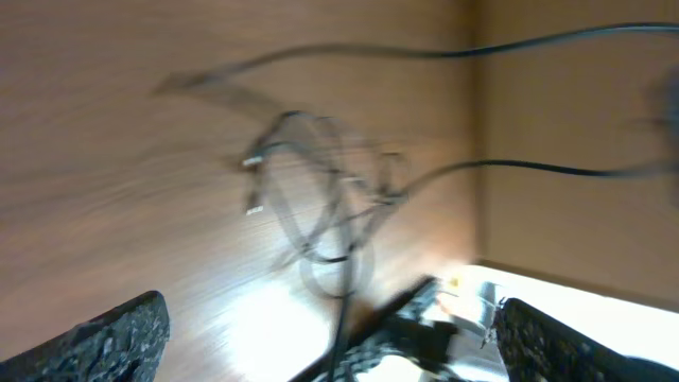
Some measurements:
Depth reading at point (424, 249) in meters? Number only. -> 0.788
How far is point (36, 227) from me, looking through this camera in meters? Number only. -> 0.284
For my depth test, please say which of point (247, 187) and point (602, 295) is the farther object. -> point (602, 295)
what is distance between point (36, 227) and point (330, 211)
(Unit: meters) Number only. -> 0.353
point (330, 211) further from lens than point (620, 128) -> no
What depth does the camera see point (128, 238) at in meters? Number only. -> 0.335
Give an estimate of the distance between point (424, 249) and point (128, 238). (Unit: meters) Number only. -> 0.611
